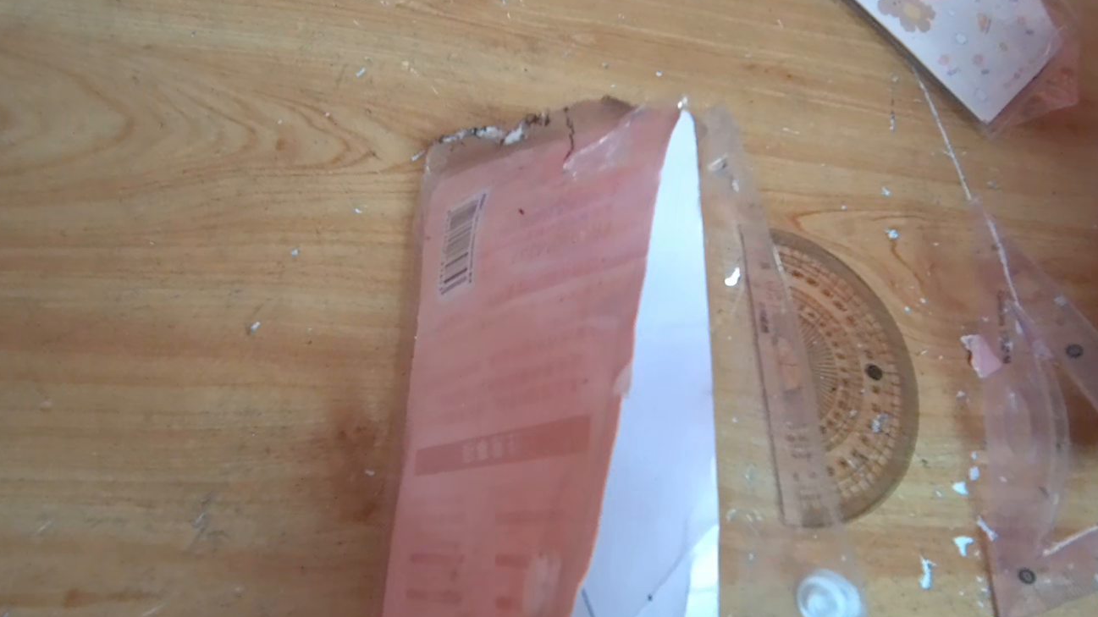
How far does the protractor located at 852,335 extend at its longest? (in inches) Just the number.

3.2

I want to know how far the protractor located at 852,335 is from the camera. (in inches) Just the number.

7.8

